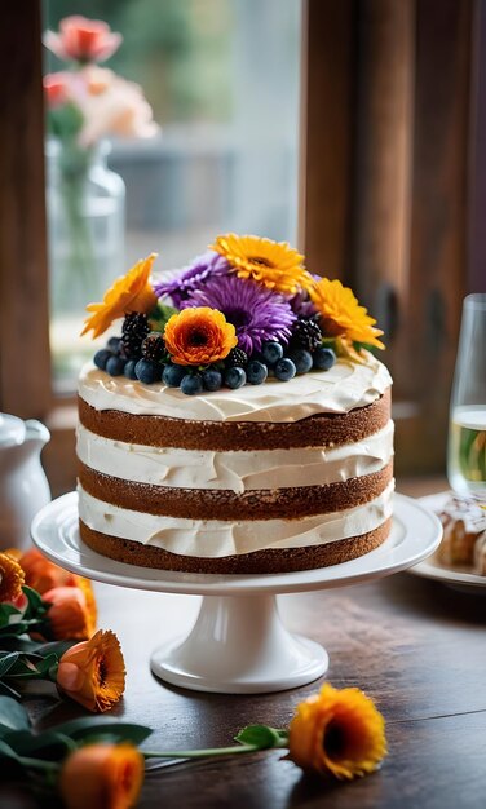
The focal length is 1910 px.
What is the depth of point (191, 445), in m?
1.289
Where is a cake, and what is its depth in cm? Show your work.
Pixel: (235, 418)
Edge pixels: (230, 234), (235, 573)
Size in pixels = √((235 − 230)² + (573 − 234)²) = 339 px
True size ≈ 23.3 cm
Distance = focal length × true size ÷ size in pixels = 1910 × 23.3 ÷ 339 = 131.3 cm
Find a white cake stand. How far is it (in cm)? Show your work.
Pixel: (238, 601)
Edge pixels: (36, 543), (428, 555)
Size in pixels = √((428 − 36)² + (555 − 543)²) = 392 px
True size ≈ 28.4 cm
Distance = focal length × true size ÷ size in pixels = 1910 × 28.4 ÷ 392 = 138.4 cm
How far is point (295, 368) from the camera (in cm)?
134.7
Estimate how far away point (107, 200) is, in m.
1.835
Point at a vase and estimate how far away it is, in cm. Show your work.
Pixel: (80, 242)
Edge pixels: (67, 387), (88, 149)
Size in pixels = √((88 − 67)² + (387 − 149)²) = 239 px
True size ≈ 22.9 cm
Distance = focal length × true size ÷ size in pixels = 1910 × 22.9 ÷ 239 = 183.0 cm
